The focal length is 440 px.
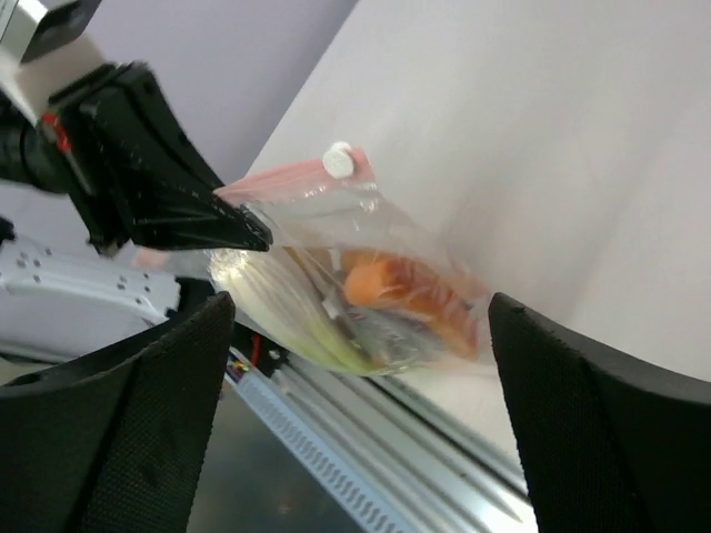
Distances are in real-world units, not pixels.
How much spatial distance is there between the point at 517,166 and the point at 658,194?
0.539ft

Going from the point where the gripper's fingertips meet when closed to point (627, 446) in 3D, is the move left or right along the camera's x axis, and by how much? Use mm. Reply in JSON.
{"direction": "right", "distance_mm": 41}

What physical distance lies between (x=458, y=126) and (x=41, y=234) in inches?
26.95

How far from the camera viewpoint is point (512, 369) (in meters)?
0.114

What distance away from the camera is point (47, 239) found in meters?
0.707

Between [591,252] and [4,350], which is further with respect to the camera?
[4,350]

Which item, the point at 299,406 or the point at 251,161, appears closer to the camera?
the point at 299,406

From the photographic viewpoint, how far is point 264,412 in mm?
607

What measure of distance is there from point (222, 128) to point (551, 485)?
872 mm

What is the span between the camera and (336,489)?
0.506m

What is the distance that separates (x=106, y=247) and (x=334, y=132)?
0.588 m

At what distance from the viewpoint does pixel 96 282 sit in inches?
20.68

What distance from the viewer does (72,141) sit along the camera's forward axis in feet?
0.721

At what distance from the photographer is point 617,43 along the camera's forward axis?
558 mm

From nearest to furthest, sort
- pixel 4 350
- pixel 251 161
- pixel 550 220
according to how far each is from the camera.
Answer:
pixel 550 220 < pixel 4 350 < pixel 251 161

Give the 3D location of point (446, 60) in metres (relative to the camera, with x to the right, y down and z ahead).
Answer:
(0.142, -0.347, 0.715)

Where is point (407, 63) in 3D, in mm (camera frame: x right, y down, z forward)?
(83, -365, 766)

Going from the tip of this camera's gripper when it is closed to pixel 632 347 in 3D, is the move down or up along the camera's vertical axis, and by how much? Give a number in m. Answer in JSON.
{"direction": "down", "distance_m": 0.057}

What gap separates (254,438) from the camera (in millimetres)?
600

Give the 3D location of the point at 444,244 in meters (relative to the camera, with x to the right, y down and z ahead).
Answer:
(0.110, -0.033, 0.569)

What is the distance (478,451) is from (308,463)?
21.7 centimetres

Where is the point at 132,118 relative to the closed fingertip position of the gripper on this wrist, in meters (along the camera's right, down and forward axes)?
(-0.126, -0.101, 0.090)

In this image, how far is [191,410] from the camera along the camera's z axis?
10.3 centimetres

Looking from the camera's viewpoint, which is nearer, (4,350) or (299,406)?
(299,406)

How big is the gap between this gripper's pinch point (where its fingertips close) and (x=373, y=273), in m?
0.153

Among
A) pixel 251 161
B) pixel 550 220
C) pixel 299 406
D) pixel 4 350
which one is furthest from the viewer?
pixel 251 161

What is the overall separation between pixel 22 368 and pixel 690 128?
3.430 ft
